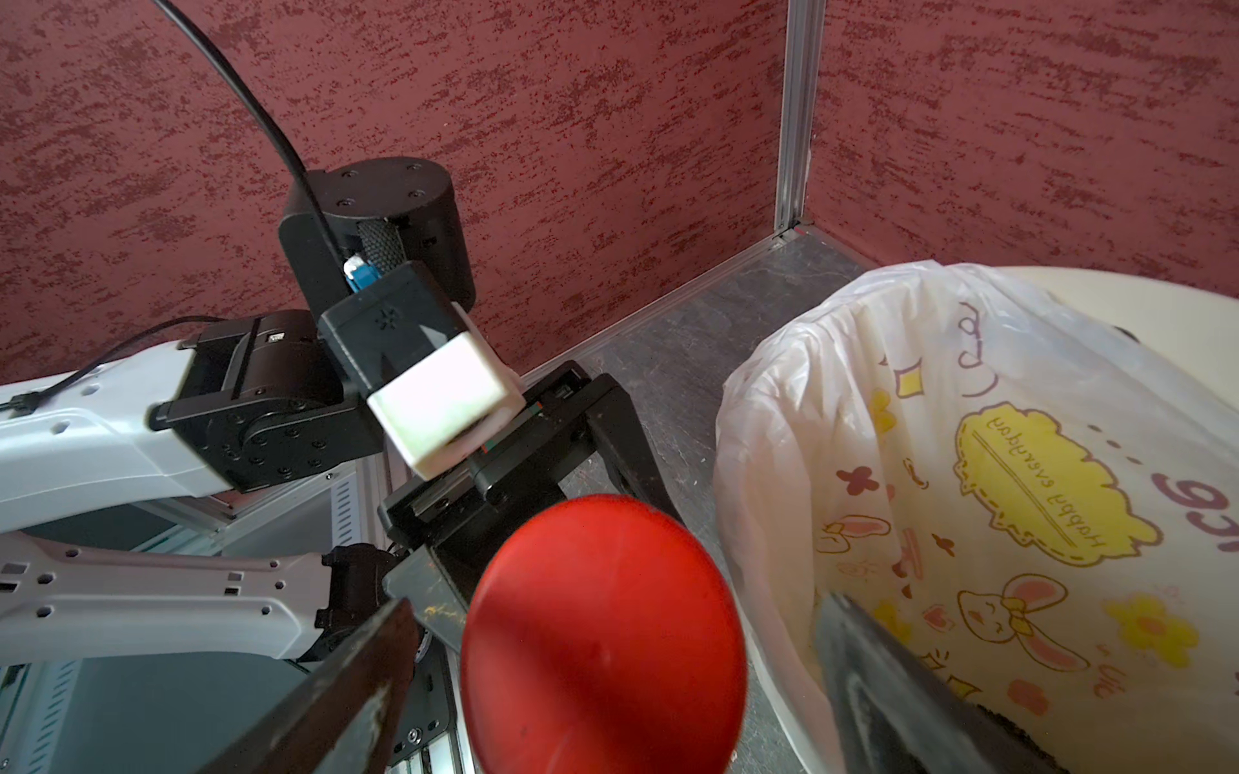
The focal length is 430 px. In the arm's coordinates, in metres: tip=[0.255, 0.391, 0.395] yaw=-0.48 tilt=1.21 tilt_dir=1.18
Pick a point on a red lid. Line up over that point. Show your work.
Red lid: pixel (604, 642)
Going straight down, the gripper lands at: (614, 626)
Error right in the image ~ -0.002 m
Error up in the image ~ -0.002 m
Image right, in the arm's axes = (cos(yaw), sin(yaw)) = (cos(-0.48), sin(-0.48)) = (0.887, -0.462)
Image up, in the arm's axes = (-sin(yaw), cos(yaw)) = (0.462, 0.887)
Move = error right * image right + error up * image up = -0.002 * (0.887, -0.462) + (-0.002) * (0.462, 0.887) = (-0.003, -0.001) m
Target = tip + move = (0.255, 0.391) + (-0.003, -0.001) = (0.252, 0.390) m
Distance to move = sqrt((-0.003)**2 + (-0.001)**2) = 0.003 m
Lined up to begin with (within 0.02 m)? 0.003 < 0.02, so yes
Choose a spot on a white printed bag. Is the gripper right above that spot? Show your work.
White printed bag: pixel (938, 467)
Going straight down, the gripper lands at: (614, 626)
Error right in the image ~ 0.164 m
Error up in the image ~ 0.117 m
Image right, in the arm's axes = (cos(yaw), sin(yaw)) = (cos(-0.48), sin(-0.48)) = (0.887, -0.462)
Image up, in the arm's axes = (-sin(yaw), cos(yaw)) = (0.462, 0.887)
Move = error right * image right + error up * image up = 0.164 * (0.887, -0.462) + 0.117 * (0.462, 0.887) = (0.200, 0.028) m
Target = tip + move = (0.255, 0.391) + (0.200, 0.028) = (0.455, 0.419) m
Distance to move = sqrt(0.200**2 + 0.028**2) = 0.202 m
Lined up (within 0.02 m)? 0.202 >= 0.02, so no
